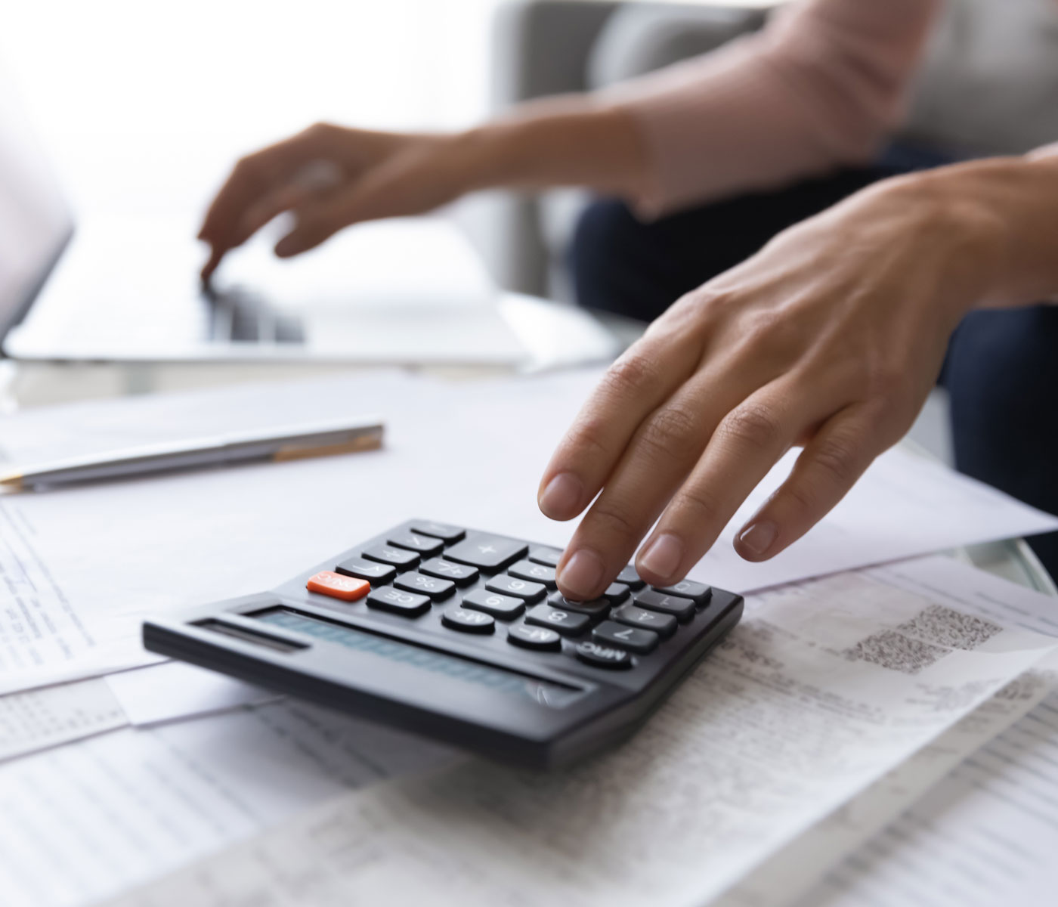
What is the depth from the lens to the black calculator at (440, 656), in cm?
28.2
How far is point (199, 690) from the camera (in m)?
0.29
